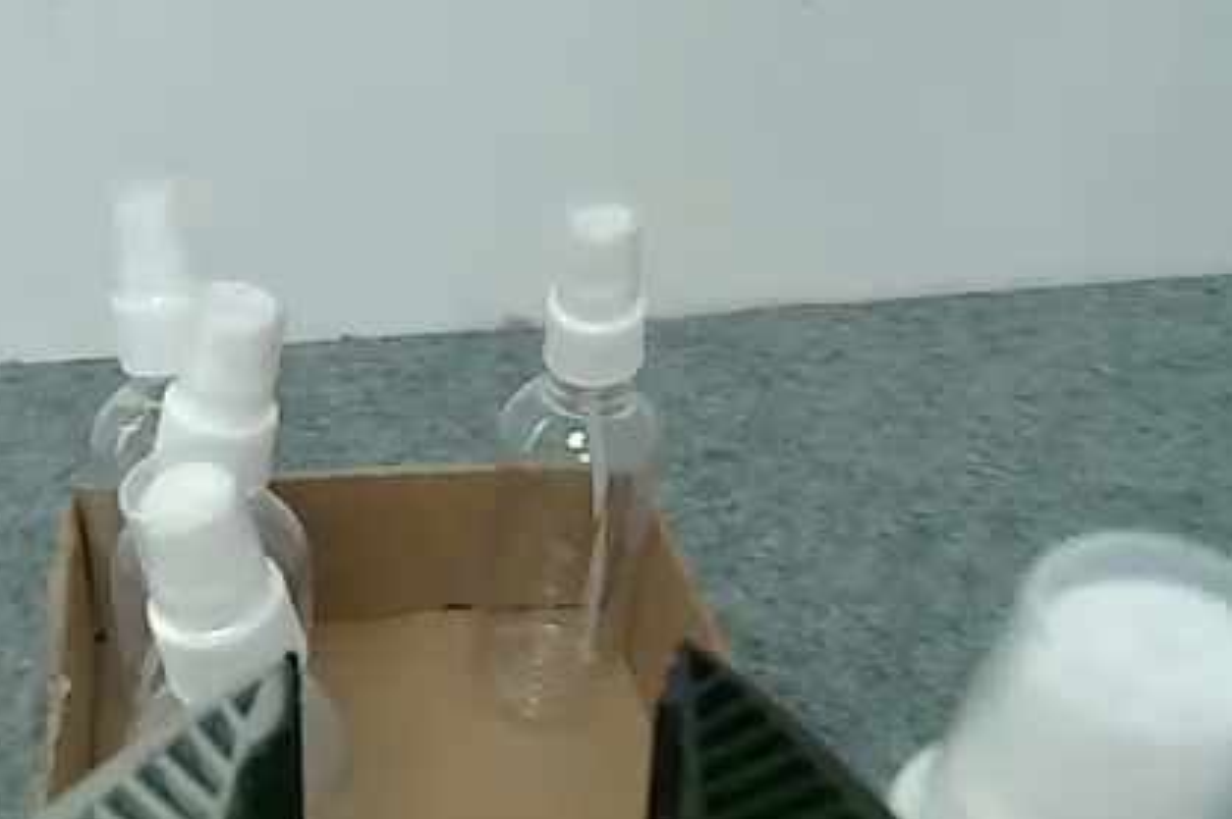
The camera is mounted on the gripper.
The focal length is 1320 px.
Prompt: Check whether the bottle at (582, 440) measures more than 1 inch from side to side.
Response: yes

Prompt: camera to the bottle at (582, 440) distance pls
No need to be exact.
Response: Looks like 0.32 metres.

